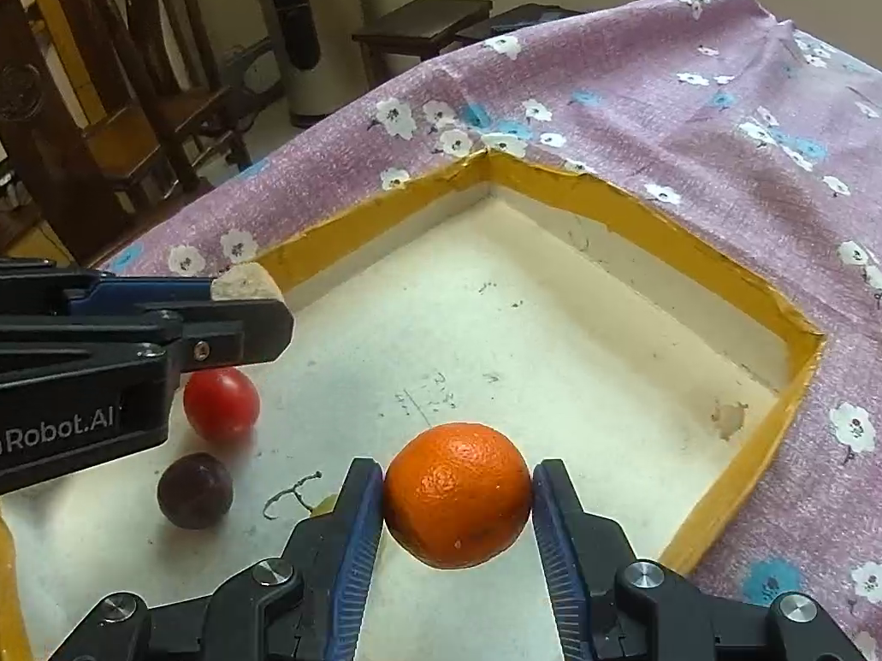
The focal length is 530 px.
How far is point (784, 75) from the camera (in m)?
0.355
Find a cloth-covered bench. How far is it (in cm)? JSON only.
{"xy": [841, 128], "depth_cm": 31.0}
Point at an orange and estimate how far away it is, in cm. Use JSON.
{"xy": [458, 496], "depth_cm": 10.9}
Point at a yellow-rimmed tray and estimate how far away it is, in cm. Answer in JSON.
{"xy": [755, 445], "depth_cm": 14.4}
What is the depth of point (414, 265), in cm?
24.8
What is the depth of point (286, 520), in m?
0.176
